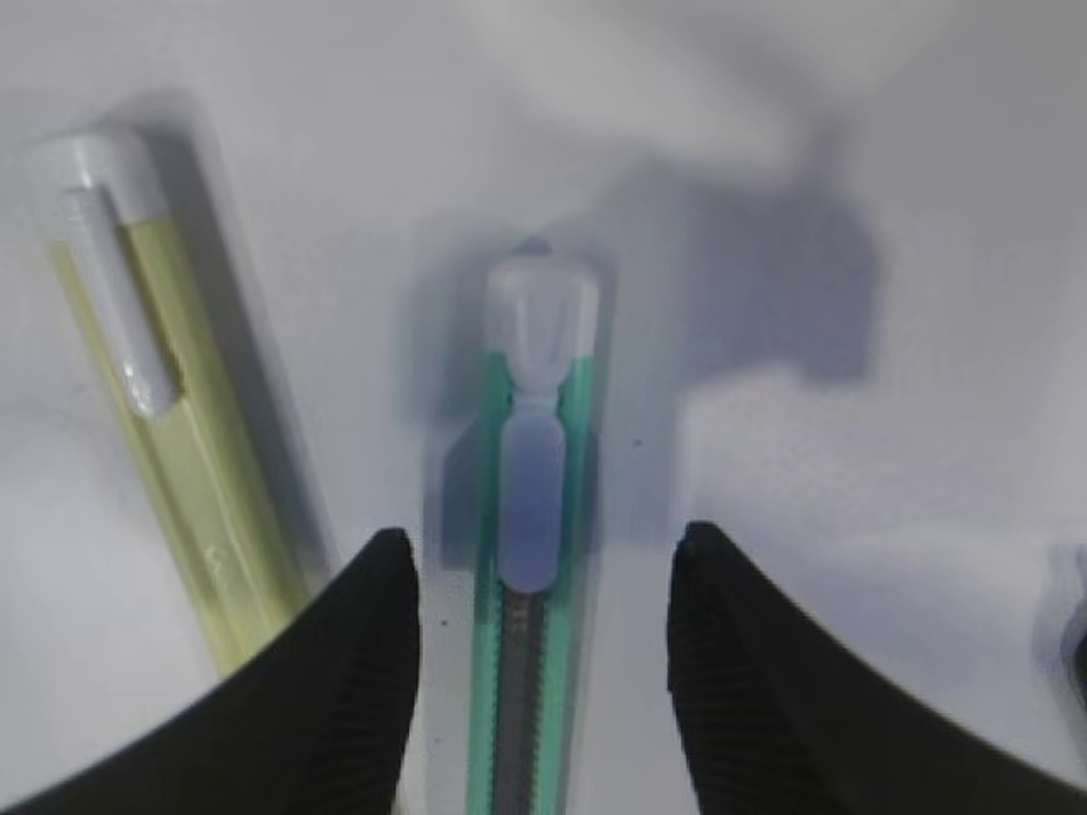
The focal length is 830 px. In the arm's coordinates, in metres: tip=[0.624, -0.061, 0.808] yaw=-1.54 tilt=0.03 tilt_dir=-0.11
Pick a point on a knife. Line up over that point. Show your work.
Knife: at (540, 561)
Where the gripper would land: (539, 550)
Offset right in the picture ≈ 0.000 m
Offset up in the picture ≈ -0.001 m
Picture right, in the arm's axes = (cos(yaw), sin(yaw)) = (cos(-1.54), sin(-1.54)) = (0.031, -1.000)
Picture up, in the arm's axes = (-sin(yaw), cos(yaw)) = (1.000, 0.031)
Move = offset right · picture right + offset up · picture up = 0.000 · (0.031, -1.000) + (-0.001) · (1.000, 0.031) = (-0.001, 0.000) m
New position = tip + move = (0.624, -0.061) + (-0.001, 0.000) = (0.623, -0.061) m
Length of the move = √((-0.001)² + 0.000²) = 0.001 m
Lined up to begin with (within 0.02 m)? 0.001 < 0.02, so yes
